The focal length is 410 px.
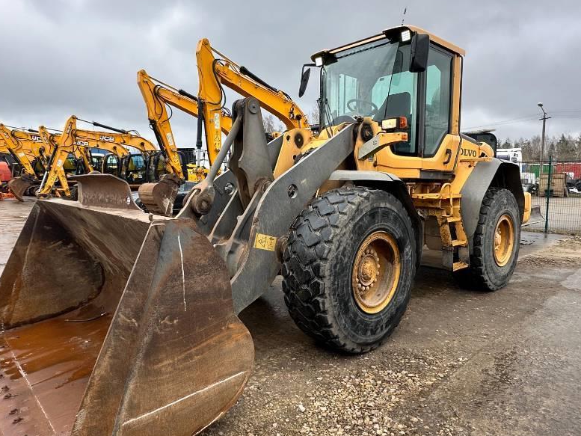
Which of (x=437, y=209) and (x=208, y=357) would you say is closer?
(x=208, y=357)

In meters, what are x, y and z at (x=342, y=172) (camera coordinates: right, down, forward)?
(0.41, -0.37, 3.27)

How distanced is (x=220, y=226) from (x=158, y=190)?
0.61 meters

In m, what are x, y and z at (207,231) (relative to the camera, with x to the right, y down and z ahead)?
(-0.76, 0.12, 3.76)

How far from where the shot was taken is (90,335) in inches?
115

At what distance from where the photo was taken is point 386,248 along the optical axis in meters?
3.26

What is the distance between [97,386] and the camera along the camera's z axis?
1626 mm

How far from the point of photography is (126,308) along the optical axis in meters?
1.72

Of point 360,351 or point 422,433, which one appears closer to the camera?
point 422,433

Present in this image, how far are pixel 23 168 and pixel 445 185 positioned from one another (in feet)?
82.1

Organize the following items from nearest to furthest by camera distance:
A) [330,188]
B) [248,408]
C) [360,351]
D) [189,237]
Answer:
1. [189,237]
2. [248,408]
3. [360,351]
4. [330,188]

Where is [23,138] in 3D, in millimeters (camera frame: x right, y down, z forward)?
(-13378, -3984, 20113)

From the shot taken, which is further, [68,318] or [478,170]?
[478,170]

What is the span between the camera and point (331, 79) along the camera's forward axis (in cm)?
443

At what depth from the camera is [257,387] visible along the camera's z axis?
2.61 meters

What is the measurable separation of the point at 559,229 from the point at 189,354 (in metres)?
11.2

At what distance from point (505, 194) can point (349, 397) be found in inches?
139

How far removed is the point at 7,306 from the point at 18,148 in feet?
67.8

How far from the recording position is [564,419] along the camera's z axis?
92.5 inches

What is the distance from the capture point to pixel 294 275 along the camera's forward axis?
103 inches

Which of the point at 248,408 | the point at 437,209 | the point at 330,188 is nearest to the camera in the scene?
the point at 248,408

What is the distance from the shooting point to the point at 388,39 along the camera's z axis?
3.88 meters

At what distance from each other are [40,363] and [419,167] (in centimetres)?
345
